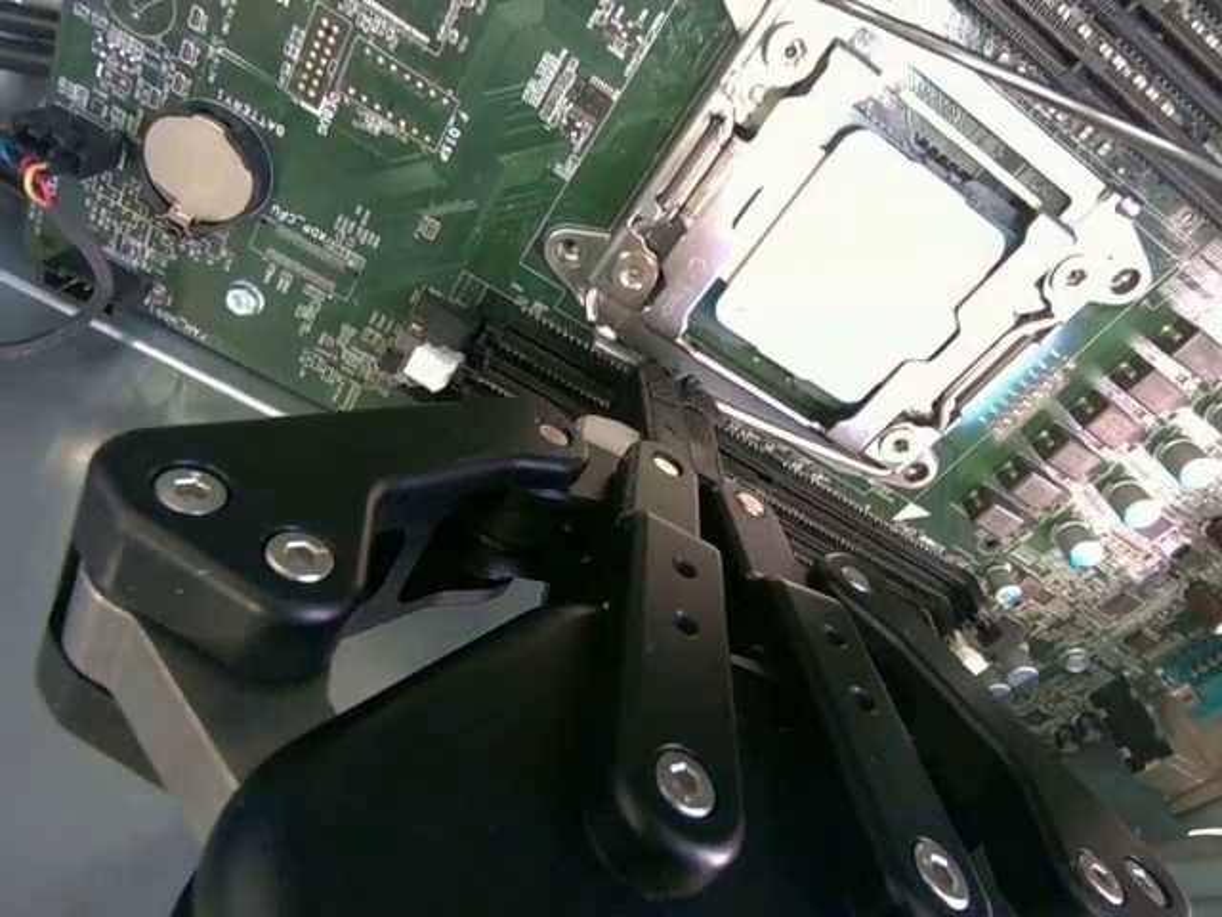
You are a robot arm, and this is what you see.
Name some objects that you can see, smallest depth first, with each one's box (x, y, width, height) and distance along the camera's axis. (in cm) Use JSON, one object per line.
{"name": "black memory slot", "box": [962, 0, 260, 227], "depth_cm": 12.5}
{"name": "black cable connector", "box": [10, 107, 116, 73], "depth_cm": 13.2}
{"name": "green motherboard", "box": [53, 0, 1169, 739], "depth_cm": 14.0}

